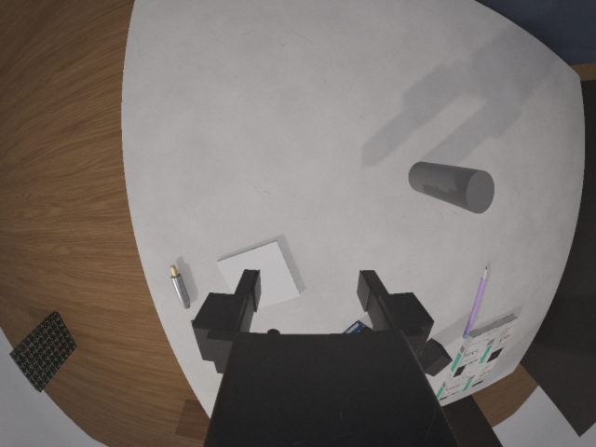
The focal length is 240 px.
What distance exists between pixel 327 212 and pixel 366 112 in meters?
0.092

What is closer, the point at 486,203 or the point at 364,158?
the point at 486,203

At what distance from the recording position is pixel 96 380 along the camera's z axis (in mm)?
1266

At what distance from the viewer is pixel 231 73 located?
16.4 cm

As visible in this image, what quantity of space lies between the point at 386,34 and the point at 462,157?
0.138 metres

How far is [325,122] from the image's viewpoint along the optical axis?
0.180 metres

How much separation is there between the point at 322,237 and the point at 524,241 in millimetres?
296

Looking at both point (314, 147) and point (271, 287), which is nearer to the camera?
point (314, 147)

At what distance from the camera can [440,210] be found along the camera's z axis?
8.11 inches

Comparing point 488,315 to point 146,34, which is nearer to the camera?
point 146,34

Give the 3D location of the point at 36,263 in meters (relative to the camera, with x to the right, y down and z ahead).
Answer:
(-1.829, 0.277, 0.922)

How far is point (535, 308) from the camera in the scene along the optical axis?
273 millimetres

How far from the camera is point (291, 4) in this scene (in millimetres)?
146

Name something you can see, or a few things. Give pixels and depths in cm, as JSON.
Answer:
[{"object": "plug", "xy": [180, 288], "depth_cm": 20.6}, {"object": "cylinder", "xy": [453, 184], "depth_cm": 13.1}, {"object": "book", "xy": [477, 357], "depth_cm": 26.8}, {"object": "tile", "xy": [270, 268], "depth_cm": 20.9}, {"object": "block", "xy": [434, 358], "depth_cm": 23.0}, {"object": "pen", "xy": [476, 304], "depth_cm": 23.9}]

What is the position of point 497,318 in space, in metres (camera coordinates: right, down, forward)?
(0.316, 0.150, 0.262)

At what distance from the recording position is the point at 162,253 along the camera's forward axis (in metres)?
0.206

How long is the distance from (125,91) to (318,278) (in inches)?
10.28

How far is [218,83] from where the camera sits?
0.544 ft
